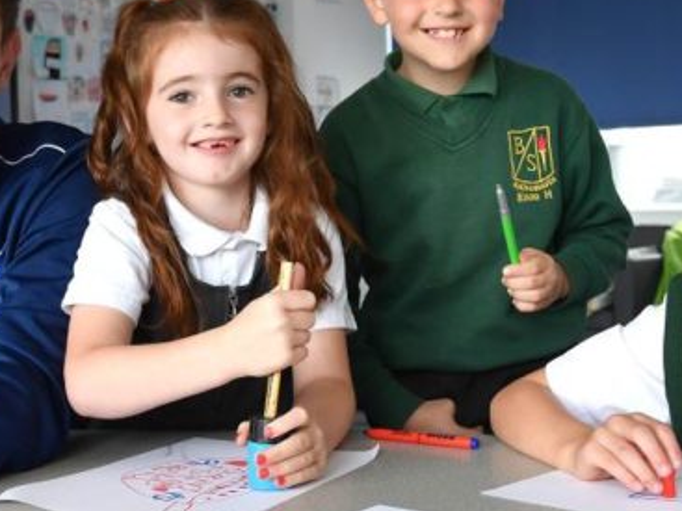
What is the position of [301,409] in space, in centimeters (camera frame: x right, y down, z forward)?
(-4, 15, 108)

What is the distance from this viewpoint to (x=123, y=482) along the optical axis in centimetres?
109

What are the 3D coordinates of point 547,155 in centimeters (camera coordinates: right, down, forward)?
(32, -16, 175)

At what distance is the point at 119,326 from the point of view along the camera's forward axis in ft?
4.17

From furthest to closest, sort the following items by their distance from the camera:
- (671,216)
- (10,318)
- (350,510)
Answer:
(671,216)
(10,318)
(350,510)

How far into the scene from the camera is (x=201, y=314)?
1.38 meters

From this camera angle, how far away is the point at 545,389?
51.2 inches

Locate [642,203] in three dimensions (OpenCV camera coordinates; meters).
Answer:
(1.60, -0.28, 6.00)

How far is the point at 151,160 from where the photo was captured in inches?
56.1

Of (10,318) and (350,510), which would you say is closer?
(350,510)

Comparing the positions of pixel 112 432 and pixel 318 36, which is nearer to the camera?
pixel 112 432

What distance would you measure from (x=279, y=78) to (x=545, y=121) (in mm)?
506

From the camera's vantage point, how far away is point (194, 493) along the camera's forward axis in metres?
1.03

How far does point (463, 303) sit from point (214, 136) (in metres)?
0.52

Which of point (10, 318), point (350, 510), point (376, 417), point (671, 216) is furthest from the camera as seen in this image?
point (671, 216)

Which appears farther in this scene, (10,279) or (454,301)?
(454,301)

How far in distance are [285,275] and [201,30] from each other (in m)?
0.49

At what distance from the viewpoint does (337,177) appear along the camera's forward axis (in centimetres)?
172

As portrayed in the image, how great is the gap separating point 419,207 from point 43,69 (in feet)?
13.6

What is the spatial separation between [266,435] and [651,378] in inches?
18.8

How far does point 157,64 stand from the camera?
141 centimetres

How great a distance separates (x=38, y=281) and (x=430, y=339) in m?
0.61

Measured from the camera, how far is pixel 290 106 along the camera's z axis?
1.45m
